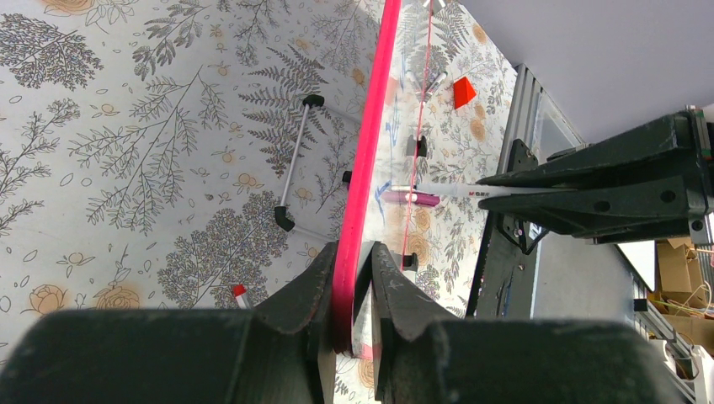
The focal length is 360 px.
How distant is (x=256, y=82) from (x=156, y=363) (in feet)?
1.220

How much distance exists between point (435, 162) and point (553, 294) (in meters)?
0.325

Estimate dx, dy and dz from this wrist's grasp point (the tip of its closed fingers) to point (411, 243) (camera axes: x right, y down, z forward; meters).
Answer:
(0.066, 0.027, 0.293)

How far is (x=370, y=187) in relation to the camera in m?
0.109

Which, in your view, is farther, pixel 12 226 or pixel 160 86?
pixel 160 86

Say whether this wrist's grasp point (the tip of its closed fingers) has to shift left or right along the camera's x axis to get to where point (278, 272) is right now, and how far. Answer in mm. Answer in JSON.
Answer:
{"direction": "left", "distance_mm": 72}

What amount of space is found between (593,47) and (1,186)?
0.874 metres

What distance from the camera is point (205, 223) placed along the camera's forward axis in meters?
0.304

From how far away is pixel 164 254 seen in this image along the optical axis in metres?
0.281

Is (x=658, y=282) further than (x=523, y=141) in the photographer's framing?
Yes

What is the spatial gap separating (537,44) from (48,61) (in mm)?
772

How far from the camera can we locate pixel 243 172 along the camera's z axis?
33.6cm

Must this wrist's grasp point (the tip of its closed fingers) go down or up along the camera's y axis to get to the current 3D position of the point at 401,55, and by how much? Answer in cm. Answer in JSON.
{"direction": "up", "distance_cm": 8.0}

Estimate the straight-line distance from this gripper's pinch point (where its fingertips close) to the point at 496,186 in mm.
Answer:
159

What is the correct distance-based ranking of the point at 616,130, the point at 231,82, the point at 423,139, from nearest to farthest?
1. the point at 231,82
2. the point at 423,139
3. the point at 616,130

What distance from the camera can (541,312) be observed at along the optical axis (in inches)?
22.73

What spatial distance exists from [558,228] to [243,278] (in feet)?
0.852

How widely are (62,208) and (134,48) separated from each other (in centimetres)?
14.6

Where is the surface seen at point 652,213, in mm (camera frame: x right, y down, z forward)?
(168, 4, 205)

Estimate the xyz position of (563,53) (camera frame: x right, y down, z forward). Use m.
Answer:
(0.409, -0.305, 0.715)

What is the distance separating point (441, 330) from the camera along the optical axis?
33mm

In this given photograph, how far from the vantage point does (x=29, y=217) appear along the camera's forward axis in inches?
9.39

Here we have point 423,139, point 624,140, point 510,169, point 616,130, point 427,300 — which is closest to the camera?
point 427,300

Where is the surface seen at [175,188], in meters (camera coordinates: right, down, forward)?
(-0.151, -0.015, 0.297)

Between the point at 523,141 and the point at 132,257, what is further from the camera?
the point at 523,141

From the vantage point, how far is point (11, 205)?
235mm

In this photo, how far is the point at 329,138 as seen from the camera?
0.405m
